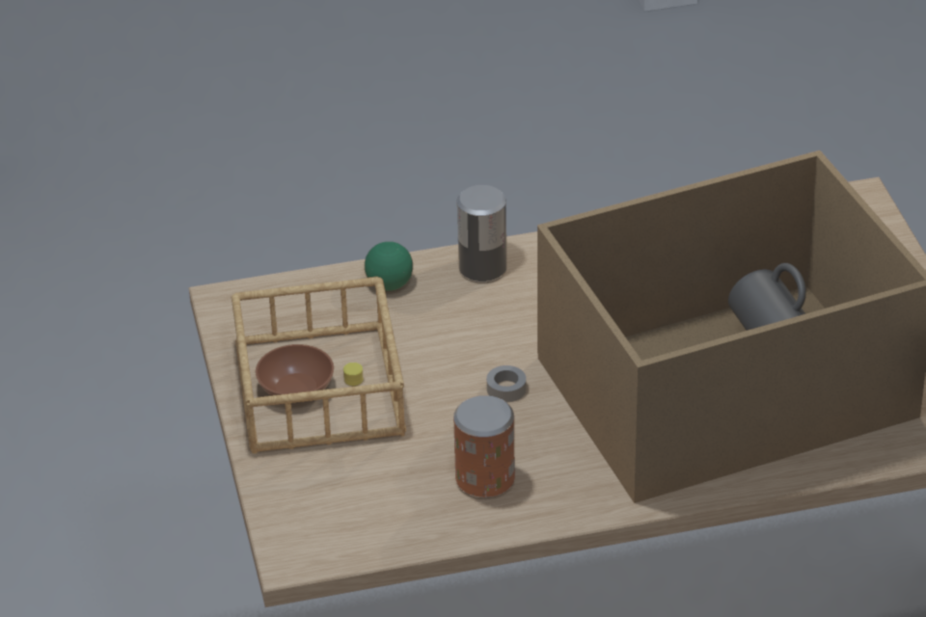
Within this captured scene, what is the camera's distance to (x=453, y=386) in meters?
3.426

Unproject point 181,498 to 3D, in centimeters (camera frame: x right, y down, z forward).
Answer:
(-47.3, 32.1, 445.5)

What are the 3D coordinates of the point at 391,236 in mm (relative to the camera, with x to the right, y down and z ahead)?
(-136, -136, 5002)

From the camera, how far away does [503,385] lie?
3.426 metres

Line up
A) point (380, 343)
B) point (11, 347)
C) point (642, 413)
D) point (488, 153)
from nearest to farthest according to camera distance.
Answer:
1. point (642, 413)
2. point (380, 343)
3. point (11, 347)
4. point (488, 153)

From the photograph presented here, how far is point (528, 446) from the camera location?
3333 mm

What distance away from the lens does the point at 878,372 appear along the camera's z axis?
327.8cm

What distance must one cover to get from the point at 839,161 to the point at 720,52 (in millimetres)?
437

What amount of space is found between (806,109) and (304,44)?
105.3 centimetres

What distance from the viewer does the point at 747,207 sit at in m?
3.436

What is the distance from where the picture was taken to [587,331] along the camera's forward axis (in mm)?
3247

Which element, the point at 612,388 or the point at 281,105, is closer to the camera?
the point at 612,388

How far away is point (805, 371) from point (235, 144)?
2234 millimetres

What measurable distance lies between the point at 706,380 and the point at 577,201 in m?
1.932

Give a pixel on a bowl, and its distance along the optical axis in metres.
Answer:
[294,369], 3.448 metres

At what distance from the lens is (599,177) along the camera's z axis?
5.133 meters

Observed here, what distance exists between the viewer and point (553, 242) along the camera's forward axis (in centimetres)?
329.8

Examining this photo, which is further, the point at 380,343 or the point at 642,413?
the point at 380,343
